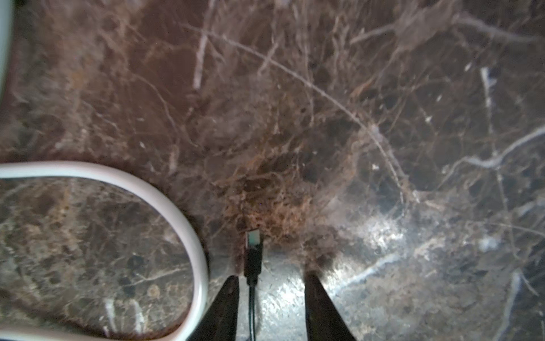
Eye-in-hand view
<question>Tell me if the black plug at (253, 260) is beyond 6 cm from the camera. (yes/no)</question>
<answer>Yes</answer>
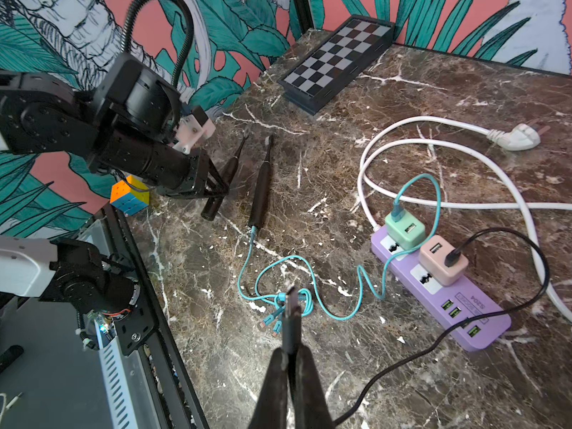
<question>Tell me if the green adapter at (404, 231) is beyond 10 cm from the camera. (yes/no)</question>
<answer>Yes</answer>
